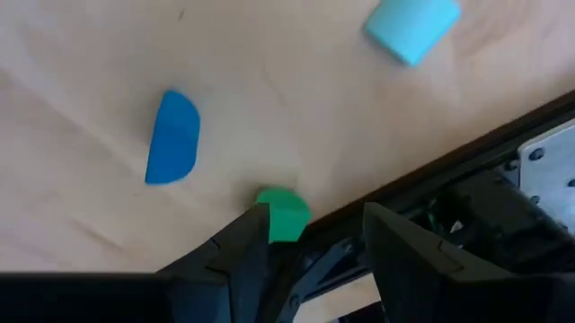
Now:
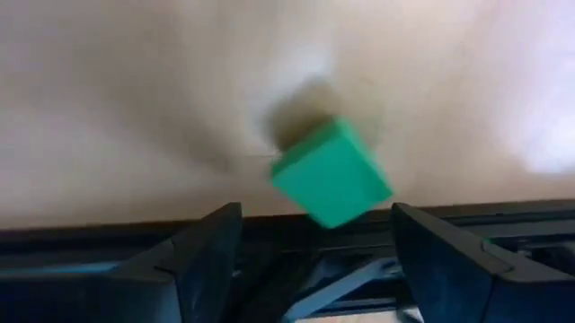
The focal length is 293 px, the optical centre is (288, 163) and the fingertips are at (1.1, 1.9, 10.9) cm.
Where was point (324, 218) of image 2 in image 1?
[291, 239]
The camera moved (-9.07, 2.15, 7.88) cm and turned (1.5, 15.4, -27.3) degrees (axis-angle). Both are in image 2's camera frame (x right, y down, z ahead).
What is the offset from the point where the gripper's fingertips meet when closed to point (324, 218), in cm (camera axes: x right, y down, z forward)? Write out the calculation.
Match in image 1: (291, 239)
Lens distortion: small
With the camera's turn undone = (291, 239) rotated by (-1.5, -15.4, 27.3) degrees = (173, 224)
Shift in x = 173 - 324 = -151 px
Pixels from centre = 173 - 288 = -115 px
Depth = (focal length * move right - pixels from centre * move ahead) / shift = (293 * (-9.07) - (-115) * 7.88) / (-151) = (-2657.51 - (-906.2)) / (-151) = -1751.31 / (-151) = 11.6 cm
Right of the camera = (x - centre x) * depth / focal length = (324 - 288) * 11.6 / 293 = 1.4 cm
Down from the camera = (y - centre y) * depth / focal length = (218 - 163) * 11.6 / 293 = 2.2 cm
Offset = (right, down, depth) - fingertips = (1.4, 2.2, 11.6) - (1.1, 1.9, 10.9) = (0.3, 0.3, 0.7) cm
If I closed now, would that point be between the fingertips? maybe
